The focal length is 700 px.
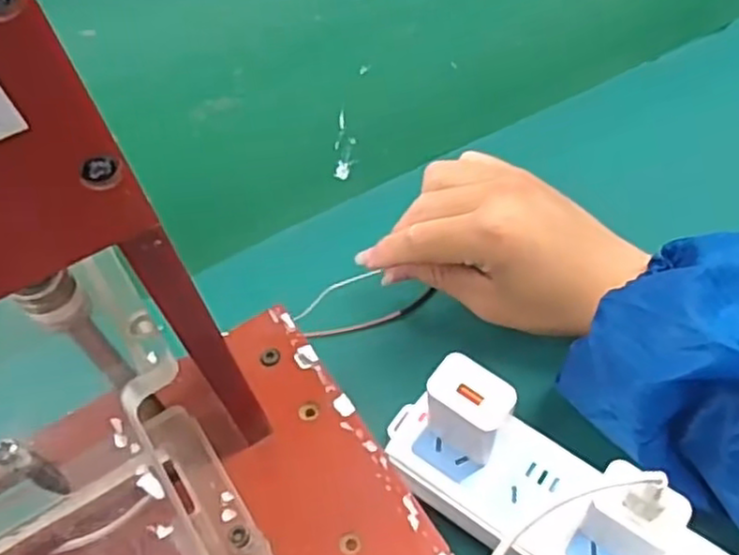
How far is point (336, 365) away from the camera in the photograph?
385mm

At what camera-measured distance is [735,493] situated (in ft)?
0.98

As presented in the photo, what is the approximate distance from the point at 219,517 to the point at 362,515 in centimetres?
4.9

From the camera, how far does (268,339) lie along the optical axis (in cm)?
29.8

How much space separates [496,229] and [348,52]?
0.29 m

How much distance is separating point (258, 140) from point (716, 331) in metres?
0.34

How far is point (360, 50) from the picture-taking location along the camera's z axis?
21.98 inches

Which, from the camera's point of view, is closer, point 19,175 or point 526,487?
point 19,175

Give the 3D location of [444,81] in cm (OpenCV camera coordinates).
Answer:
(5.8, -14.8, 52.9)

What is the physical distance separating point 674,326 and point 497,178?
11.1cm

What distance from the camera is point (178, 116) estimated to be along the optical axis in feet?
1.71

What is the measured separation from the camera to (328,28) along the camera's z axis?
22.88 inches

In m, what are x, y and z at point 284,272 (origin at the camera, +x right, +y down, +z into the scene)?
(-0.047, -0.003, 0.417)

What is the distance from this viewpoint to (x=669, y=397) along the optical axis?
283 mm

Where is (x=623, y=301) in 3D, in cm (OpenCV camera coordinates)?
(11.2, 1.1, 29.7)

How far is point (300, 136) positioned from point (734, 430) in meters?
0.34

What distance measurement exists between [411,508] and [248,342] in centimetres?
9.5

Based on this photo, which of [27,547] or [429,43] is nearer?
[27,547]

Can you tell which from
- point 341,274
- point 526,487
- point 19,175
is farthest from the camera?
point 341,274

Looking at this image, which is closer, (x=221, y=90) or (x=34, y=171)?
(x=34, y=171)

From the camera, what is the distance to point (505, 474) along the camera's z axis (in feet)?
1.05

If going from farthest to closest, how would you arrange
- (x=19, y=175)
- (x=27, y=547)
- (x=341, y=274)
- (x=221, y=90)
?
(x=221, y=90)
(x=341, y=274)
(x=27, y=547)
(x=19, y=175)

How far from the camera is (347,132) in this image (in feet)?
1.67
